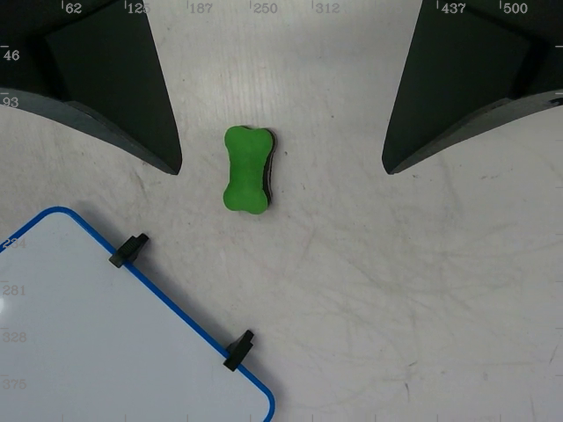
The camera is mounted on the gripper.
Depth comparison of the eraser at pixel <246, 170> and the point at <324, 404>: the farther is the point at <324, 404>.
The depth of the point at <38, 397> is 28.3 cm.
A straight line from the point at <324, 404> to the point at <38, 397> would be 26.2 cm long.
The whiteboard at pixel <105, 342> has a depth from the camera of 30.2 cm.
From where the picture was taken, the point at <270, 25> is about 26.4 cm away.
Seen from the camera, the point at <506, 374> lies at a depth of 30.3 cm.
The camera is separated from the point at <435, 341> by 30.8 cm.
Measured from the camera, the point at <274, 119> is 28.3 cm away.
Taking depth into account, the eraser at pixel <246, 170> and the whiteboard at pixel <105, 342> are 19.7 cm apart.
